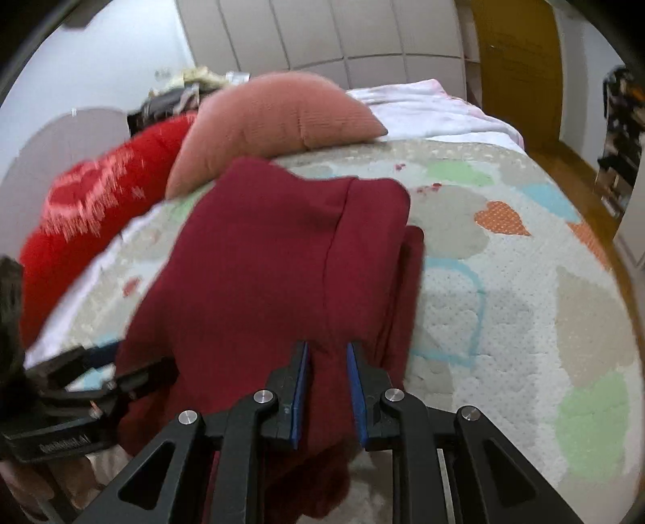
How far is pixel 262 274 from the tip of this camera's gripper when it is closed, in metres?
0.06

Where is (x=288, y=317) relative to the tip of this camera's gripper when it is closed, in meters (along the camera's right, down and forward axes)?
(-0.020, -0.019, 0.001)

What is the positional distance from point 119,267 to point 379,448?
1.494ft

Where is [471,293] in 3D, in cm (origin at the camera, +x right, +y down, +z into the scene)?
(10.6, 0.6, 15.7)

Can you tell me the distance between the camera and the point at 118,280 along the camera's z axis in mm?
299

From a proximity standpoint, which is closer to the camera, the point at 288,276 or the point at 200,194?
the point at 288,276

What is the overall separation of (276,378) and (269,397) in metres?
0.01

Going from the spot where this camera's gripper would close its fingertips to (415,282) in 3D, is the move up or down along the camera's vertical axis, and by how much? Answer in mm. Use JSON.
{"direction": "up", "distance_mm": 38}

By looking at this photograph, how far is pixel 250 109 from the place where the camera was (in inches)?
13.02

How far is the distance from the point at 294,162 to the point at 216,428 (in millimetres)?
394

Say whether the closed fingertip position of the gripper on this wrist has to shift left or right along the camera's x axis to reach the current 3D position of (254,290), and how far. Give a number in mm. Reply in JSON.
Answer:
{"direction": "left", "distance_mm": 41}

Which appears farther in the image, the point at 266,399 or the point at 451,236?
the point at 451,236

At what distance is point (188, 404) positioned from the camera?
12.7 cm

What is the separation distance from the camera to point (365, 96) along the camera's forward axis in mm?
700

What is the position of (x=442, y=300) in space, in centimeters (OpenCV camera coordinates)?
(8.3, 1.1, 16.0)

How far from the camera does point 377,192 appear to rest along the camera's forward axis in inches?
6.30

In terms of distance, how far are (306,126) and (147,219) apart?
37.2 centimetres

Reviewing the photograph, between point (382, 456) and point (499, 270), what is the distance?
0.519 ft

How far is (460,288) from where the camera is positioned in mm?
162

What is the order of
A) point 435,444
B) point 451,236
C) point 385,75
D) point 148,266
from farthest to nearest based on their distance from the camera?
point 385,75
point 148,266
point 451,236
point 435,444

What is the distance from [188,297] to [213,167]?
1.086ft

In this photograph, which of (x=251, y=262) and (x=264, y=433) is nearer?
(x=264, y=433)

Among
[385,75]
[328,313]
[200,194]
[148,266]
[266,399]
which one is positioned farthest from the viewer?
[385,75]

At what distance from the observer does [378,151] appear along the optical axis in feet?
1.16

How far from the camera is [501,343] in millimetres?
127

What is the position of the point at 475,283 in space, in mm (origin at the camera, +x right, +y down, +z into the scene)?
(112, -1, 160)

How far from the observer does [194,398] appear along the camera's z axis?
12.7 cm
